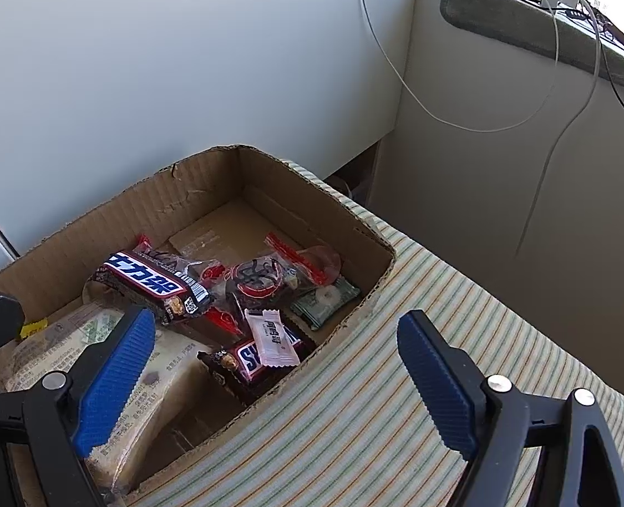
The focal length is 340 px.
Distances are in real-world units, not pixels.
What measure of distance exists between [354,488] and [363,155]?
61.4 cm

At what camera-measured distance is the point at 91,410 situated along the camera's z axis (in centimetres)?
6.2

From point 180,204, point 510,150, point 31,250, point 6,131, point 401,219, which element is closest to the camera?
point 6,131

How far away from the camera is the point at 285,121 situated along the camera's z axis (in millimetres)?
377

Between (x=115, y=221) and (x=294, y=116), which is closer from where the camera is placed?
(x=115, y=221)

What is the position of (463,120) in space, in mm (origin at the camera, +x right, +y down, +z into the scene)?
(263, -216, 506)

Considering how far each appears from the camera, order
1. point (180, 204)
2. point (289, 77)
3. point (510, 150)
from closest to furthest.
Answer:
1. point (180, 204)
2. point (289, 77)
3. point (510, 150)

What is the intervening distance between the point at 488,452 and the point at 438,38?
57.4 centimetres

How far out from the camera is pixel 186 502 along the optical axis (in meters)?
0.154

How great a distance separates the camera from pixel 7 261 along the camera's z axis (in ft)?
0.621

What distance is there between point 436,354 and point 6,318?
138 mm

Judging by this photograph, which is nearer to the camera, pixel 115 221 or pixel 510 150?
pixel 115 221

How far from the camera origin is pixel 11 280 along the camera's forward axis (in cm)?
17.2

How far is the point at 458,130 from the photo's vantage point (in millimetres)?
524

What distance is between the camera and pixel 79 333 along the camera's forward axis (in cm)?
14.9

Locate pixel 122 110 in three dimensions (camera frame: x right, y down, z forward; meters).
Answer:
(-0.143, -0.108, 0.214)

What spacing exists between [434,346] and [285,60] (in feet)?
1.062

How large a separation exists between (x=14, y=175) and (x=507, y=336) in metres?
0.389

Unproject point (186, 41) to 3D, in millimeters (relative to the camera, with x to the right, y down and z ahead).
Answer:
(-97, -167, 219)

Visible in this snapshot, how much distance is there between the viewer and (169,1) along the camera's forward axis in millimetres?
185

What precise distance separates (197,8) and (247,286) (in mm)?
217

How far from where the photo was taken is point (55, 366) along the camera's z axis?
5.02 inches

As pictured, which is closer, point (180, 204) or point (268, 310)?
point (268, 310)
